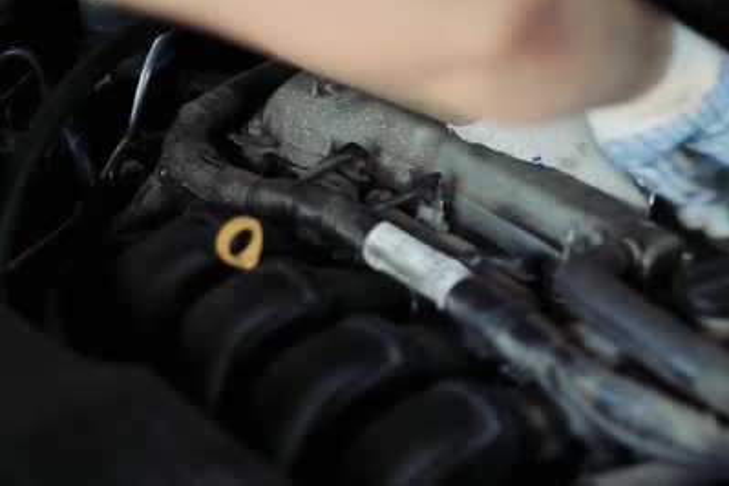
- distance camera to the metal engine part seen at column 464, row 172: 1.4 metres.
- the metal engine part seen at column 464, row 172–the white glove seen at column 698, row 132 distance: 0.2 metres.
